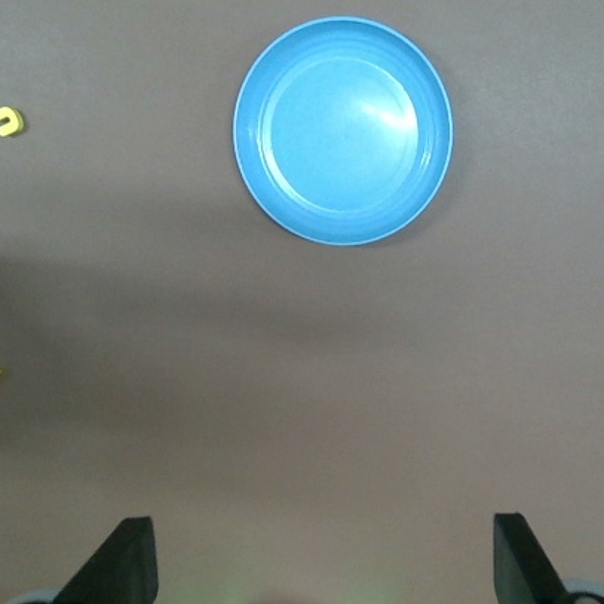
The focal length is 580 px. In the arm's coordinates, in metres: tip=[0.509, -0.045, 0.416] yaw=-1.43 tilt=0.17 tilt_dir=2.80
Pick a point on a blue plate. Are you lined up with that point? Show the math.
Blue plate: pixel (342, 107)
Where the gripper would land: (382, 262)
Error right in the picture ≈ -0.036 m
Error up in the picture ≈ 0.144 m
Picture right, in the arm's axes = (cos(yaw), sin(yaw)) = (cos(-1.43), sin(-1.43)) = (0.140, -0.990)
Picture up, in the arm's axes = (-sin(yaw), cos(yaw)) = (0.990, 0.140)
Move = error right × picture right + error up × picture up = -0.036 × (0.140, -0.990) + 0.144 × (0.990, 0.140) = (0.138, 0.056) m
Target = tip + move = (0.509, -0.045) + (0.138, 0.056) = (0.647, 0.011) m
Length of the move = √(0.138² + 0.056²) = 0.149 m
Lined up (within 0.02 m)? 0.149 ≥ 0.02, so no
